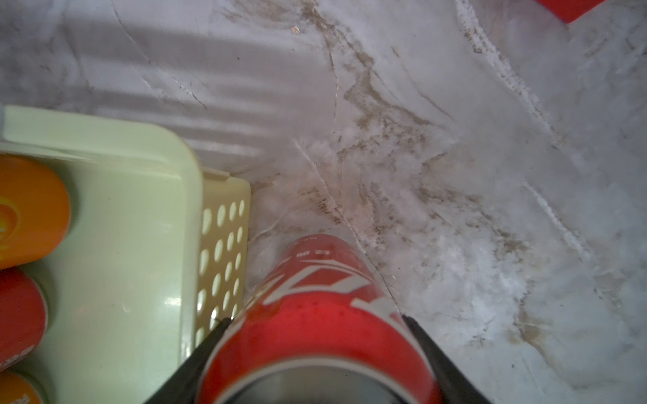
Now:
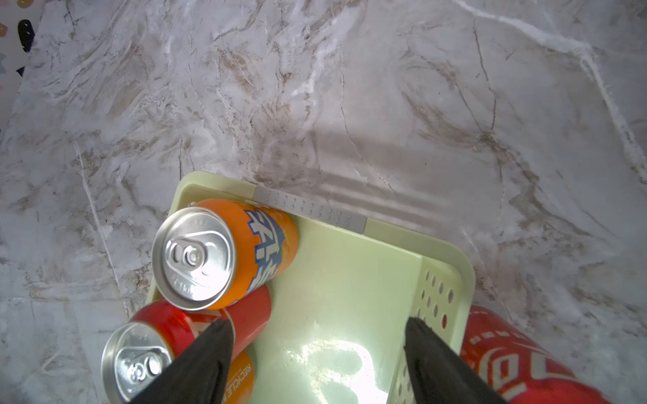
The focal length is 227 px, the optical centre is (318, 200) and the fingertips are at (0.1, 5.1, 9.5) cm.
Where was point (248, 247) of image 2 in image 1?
out of view
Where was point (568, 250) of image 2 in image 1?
[410, 146]
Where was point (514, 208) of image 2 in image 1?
[350, 103]
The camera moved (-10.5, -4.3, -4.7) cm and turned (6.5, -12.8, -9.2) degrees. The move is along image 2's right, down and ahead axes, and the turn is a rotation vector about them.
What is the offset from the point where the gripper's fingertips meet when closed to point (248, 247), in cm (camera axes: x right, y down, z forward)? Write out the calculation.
Same point in image 1: out of view, so can't triangulate
Estimated depth: about 13.3 cm
Right of the camera: about -4.1 cm
Down from the camera: about 2.5 cm
Offset = (right, down, depth) - fingertips = (-4.1, 2.5, 13.3) - (0.1, 5.1, 9.5) = (-4.2, -2.6, 3.8) cm
Between the fingers? no
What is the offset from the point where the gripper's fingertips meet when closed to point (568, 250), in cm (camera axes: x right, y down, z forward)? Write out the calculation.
Same point in image 1: (410, 146)
Lens distortion: small
With the camera's turn undone = (410, 146) rotated by (-6.5, 12.8, 9.2) degrees = (480, 189)
Parallax in x = 480 - 568 = -88 px
Pixels from centre = 480 - 318 = 162 px
Depth = (focal length * move right - pixels from centre * move ahead) / parallax = (227 * (-10.5) - 162 * (-4.7)) / (-88) = (-2383.5 - (-761.4)) / (-88) = -1622.1 / (-88) = 18.4 cm
Right of the camera: about 20.3 cm
Down from the camera: about 3.8 cm
Offset = (right, down, depth) - fingertips = (20.3, 3.8, 18.4) - (0.1, 5.1, 9.5) = (20.2, -1.3, 8.9) cm
Between the fingers? no
